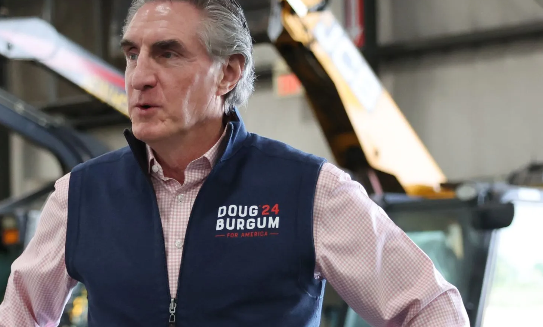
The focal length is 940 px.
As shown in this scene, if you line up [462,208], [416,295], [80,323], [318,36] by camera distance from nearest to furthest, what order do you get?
1. [416,295]
2. [462,208]
3. [318,36]
4. [80,323]

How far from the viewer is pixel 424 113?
996cm

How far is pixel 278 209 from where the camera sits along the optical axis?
5.78 ft

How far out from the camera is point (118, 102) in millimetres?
6312

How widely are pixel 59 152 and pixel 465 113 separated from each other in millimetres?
4471

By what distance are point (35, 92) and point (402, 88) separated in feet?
17.7

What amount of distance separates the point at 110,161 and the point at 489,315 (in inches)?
104

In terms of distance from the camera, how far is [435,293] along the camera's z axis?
1.72 meters

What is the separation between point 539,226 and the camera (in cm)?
452

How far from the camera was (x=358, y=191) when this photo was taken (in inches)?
70.3

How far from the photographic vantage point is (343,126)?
5510mm

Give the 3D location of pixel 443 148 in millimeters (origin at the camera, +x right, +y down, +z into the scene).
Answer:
(1807, -154, 9837)

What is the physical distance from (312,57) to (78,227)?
11.8ft

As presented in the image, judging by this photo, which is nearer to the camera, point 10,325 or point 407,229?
point 10,325

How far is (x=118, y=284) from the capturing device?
175 centimetres

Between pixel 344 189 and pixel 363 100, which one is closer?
pixel 344 189

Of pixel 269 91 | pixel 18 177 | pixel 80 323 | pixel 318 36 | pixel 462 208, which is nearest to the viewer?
pixel 462 208

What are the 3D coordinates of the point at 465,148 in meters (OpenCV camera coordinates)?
(2.01, -0.15, 9.67)

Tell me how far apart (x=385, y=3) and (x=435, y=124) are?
1.52m

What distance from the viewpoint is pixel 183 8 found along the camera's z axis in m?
1.79

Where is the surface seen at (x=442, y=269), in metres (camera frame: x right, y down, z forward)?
(0.79, 0.49, 4.32)

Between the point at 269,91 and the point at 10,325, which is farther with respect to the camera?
the point at 269,91

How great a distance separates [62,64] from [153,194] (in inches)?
178
